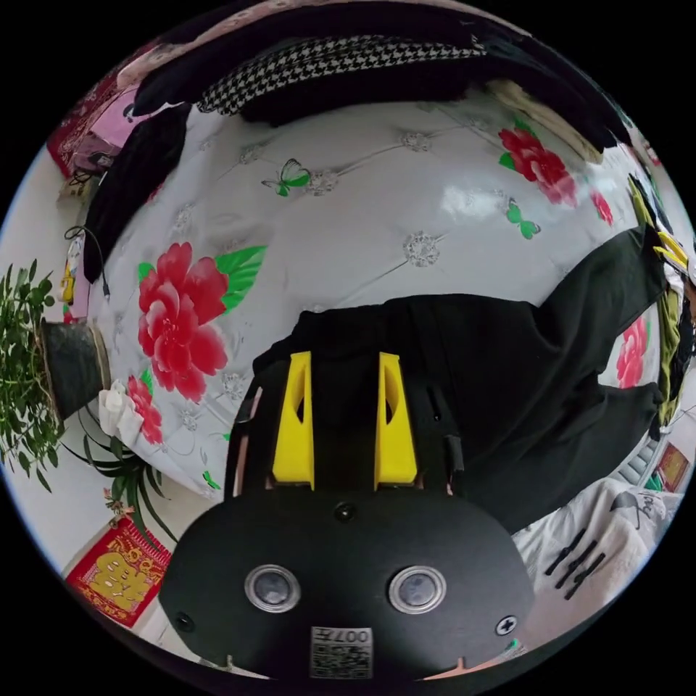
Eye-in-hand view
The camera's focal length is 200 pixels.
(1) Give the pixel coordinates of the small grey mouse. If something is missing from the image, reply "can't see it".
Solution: can't see it
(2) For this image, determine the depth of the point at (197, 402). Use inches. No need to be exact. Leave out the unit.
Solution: 8
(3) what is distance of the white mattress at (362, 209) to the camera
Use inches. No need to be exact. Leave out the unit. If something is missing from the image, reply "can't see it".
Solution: 6
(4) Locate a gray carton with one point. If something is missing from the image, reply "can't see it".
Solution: can't see it
